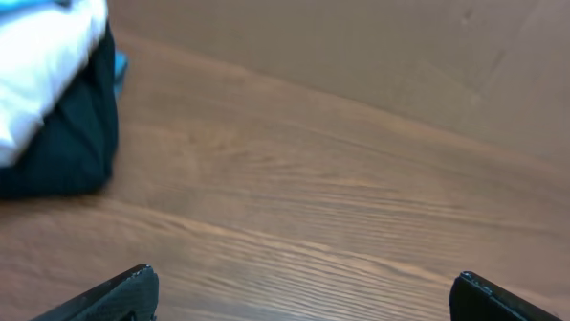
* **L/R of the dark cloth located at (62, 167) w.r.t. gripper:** Left
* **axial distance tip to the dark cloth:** 130 millimetres
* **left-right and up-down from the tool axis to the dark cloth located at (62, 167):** 176 millimetres to the left and 22 millimetres down
